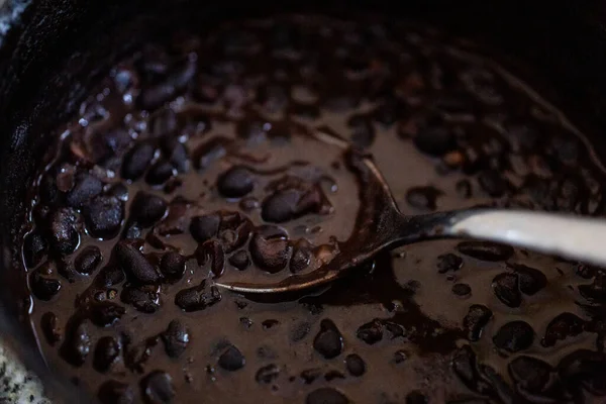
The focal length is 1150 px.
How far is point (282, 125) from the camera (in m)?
0.283
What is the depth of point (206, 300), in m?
0.252
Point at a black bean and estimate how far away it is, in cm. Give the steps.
Location: (293, 204)
Edges: (261, 211), (324, 196)
Size in the image = √((324 - 261)² + (211 - 196)²) = 65 px
True size ≈ 1.5 cm
Depth = focal length × true size / size in the image = 1150 × 1.5 / 65 = 26.5 cm
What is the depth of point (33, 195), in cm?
26.6
